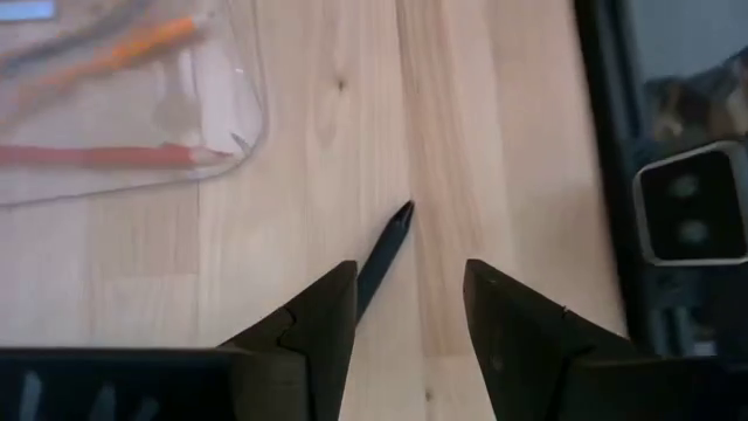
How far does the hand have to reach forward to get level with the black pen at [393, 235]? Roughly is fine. 6 cm.
